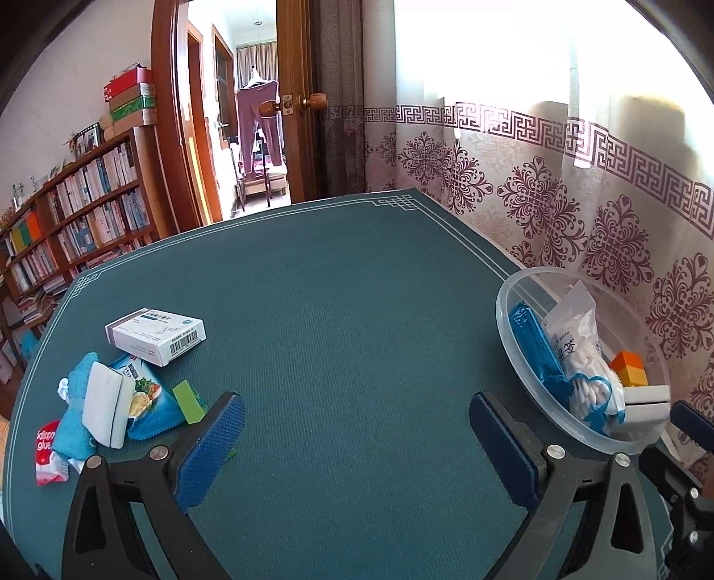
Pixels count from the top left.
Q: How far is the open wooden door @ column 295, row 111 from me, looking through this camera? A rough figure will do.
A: 53 cm
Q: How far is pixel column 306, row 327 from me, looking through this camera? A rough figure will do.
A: 25 cm
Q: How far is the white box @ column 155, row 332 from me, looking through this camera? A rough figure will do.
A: 19 cm
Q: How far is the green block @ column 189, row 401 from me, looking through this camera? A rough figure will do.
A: 16 cm
